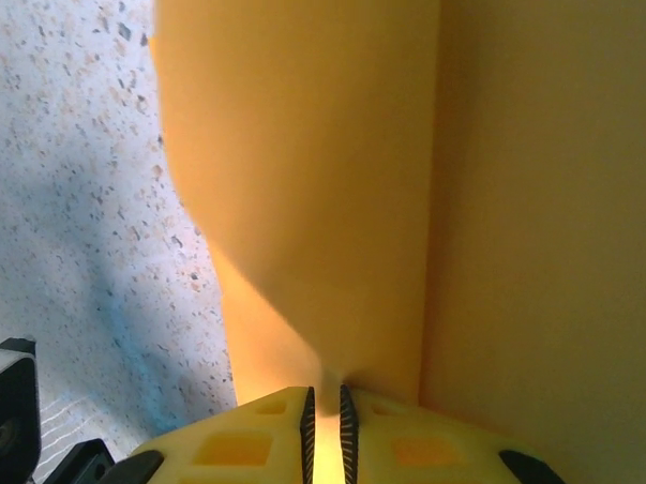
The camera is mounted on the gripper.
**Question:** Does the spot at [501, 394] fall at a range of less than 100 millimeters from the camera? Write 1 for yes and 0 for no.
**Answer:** 1

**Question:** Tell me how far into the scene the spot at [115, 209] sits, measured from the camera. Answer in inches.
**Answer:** 5.2 inches

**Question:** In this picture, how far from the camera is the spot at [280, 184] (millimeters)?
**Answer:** 78 millimeters

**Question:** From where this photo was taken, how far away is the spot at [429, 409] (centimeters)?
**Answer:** 7.6 centimeters

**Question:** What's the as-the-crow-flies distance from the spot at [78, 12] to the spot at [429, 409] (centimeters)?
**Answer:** 12.4 centimeters

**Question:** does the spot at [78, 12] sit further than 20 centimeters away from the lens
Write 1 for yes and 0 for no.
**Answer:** 0

